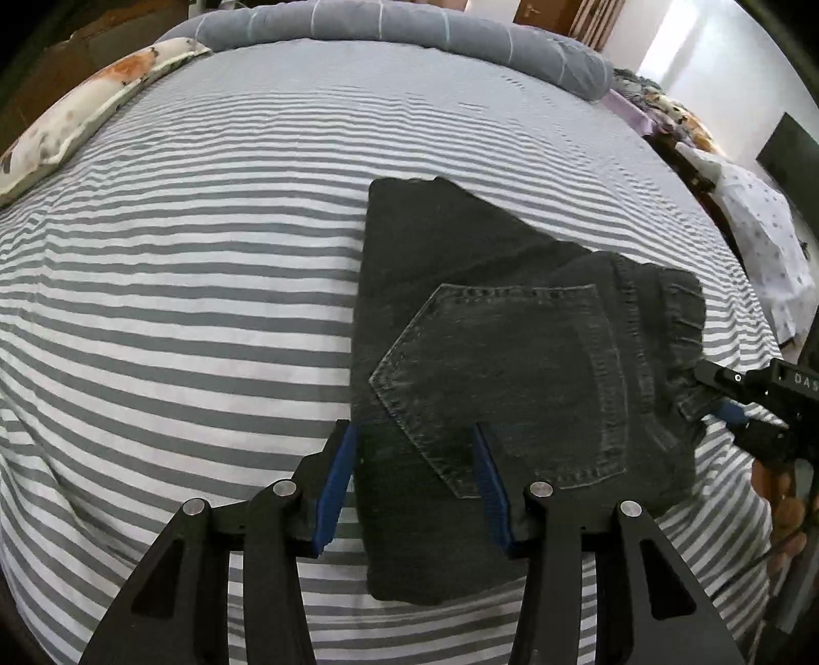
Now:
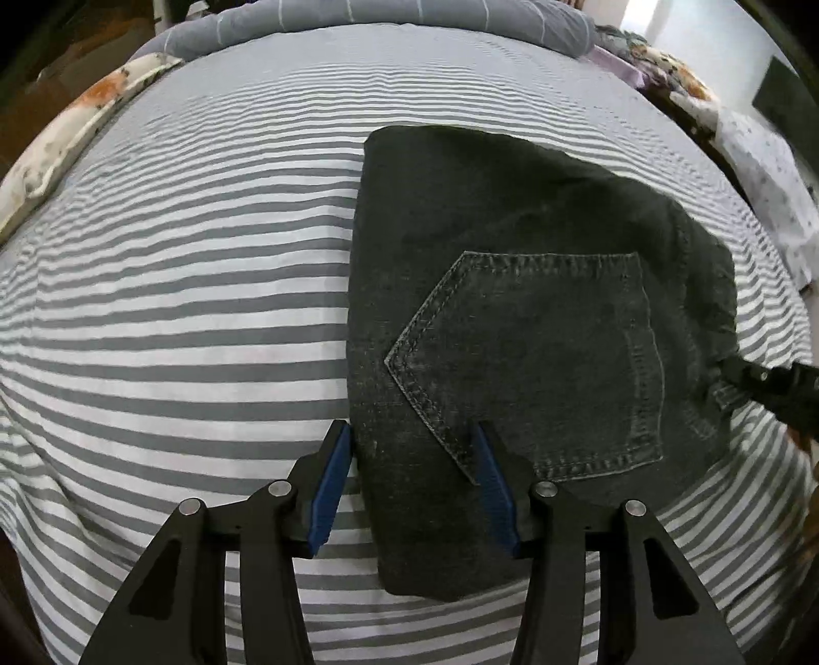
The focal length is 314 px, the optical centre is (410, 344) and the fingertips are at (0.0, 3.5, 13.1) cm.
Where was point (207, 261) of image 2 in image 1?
[225, 272]
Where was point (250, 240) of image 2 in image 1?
[269, 259]
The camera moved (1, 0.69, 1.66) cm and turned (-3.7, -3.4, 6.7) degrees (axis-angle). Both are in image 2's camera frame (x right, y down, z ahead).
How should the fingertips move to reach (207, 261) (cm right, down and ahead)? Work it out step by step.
In image 1: (225, 272)
Lens distortion: too large to triangulate
Depth ≈ 14.5 cm
Right of the camera ≈ -11.4 cm
Down from the camera ≈ -4.7 cm
Offset = (right, down, depth) - fingertips = (-11.4, -4.7, 14.5) - (0.0, 3.5, 13.1) = (-11.4, -8.2, 1.4) cm
Would closing now pinch that exact spot? no
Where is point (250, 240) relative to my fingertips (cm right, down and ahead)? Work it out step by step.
In image 1: (269, 259)
Lens distortion: too large to triangulate
Depth ≈ 15.3 cm
Right of the camera ≈ -9.0 cm
Down from the camera ≈ -5.9 cm
Offset = (right, down, depth) - fingertips = (-9.0, -5.9, 15.3) - (0.0, 3.5, 13.1) = (-9.0, -9.4, 2.2) cm
Would closing now pinch that exact spot? no
